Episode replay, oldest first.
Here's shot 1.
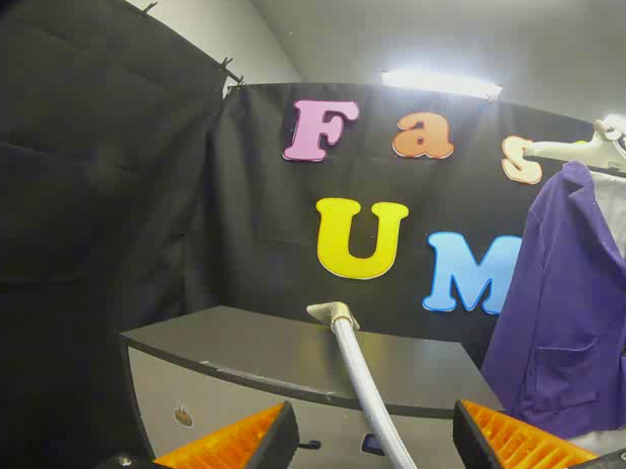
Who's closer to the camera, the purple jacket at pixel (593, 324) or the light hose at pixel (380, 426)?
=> light hose
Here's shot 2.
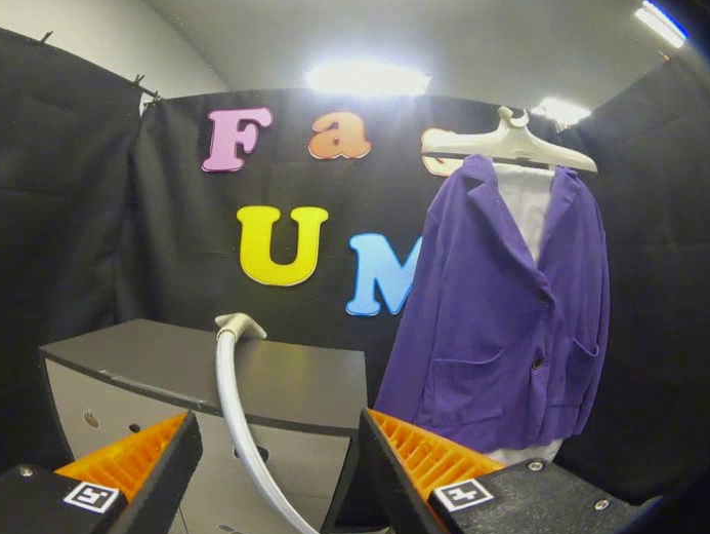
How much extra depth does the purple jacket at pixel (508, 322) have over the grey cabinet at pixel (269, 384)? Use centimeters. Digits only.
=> 8.7
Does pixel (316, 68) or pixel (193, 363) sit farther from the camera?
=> pixel (316, 68)
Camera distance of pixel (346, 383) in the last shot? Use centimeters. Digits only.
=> 48.6
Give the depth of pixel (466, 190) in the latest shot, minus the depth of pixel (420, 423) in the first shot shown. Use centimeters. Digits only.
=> 26.3
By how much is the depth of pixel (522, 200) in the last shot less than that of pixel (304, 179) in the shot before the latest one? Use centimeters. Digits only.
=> 65.2
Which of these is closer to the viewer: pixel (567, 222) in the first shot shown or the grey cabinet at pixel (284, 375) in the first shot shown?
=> grey cabinet at pixel (284, 375) in the first shot shown
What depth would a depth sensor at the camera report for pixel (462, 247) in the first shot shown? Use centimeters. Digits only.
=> 105.0
